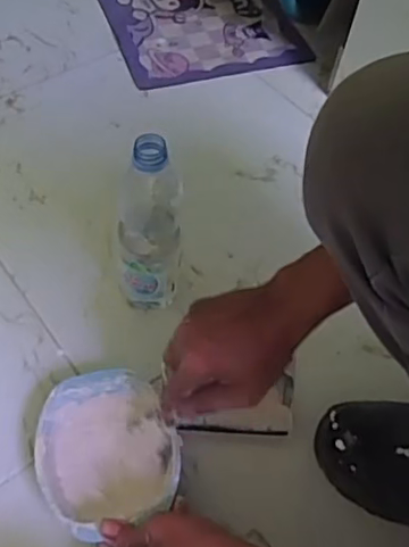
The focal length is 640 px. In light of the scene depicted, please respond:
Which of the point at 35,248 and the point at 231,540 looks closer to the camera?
the point at 231,540

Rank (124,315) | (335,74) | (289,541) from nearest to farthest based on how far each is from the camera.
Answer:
(289,541) → (124,315) → (335,74)

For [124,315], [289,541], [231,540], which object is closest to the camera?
[231,540]

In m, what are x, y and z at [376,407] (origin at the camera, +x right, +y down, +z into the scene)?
(0.161, 0.123, 0.641)

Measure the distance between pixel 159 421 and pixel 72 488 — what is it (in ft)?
0.344

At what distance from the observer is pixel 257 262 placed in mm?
781

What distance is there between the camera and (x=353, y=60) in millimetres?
864

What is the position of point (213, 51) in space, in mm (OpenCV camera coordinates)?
(13, -360, 1000)

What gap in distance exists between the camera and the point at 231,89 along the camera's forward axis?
957 mm

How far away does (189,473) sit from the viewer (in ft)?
2.112

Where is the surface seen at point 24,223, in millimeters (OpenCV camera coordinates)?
(-225, -63, 779)

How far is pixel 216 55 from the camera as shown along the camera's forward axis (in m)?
0.995

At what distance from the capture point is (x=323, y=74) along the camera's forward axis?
0.987m

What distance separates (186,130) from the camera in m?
0.892

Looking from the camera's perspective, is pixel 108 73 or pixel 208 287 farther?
pixel 108 73

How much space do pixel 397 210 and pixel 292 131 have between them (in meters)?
0.656

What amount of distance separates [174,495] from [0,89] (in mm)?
644

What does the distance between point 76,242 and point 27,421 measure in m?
0.217

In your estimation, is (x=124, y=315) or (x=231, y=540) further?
(x=124, y=315)

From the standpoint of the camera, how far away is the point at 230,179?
0.848 metres

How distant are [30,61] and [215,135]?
323 mm

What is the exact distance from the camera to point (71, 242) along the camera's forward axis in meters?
0.765

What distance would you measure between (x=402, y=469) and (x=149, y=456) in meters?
0.225
